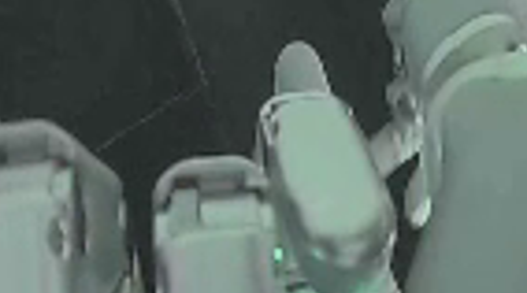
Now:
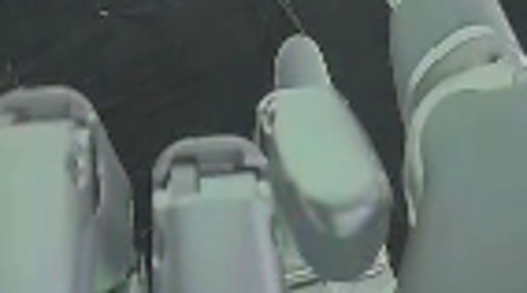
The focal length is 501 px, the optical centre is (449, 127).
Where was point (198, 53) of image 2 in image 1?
[61, 30]
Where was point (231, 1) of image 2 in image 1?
out of view
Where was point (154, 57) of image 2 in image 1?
[11, 28]
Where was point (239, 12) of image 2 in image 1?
out of view
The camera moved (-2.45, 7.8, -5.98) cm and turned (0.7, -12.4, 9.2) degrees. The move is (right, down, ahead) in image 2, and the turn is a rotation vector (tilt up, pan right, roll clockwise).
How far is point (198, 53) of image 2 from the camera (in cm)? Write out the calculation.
Same point in image 1: (61, 30)
Lens distortion: too large to triangulate
Depth by eye ≈ 81.2 cm
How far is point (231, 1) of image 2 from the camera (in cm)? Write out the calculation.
Same point in image 1: out of view, so can't triangulate
Depth by eye ≈ 88.3 cm
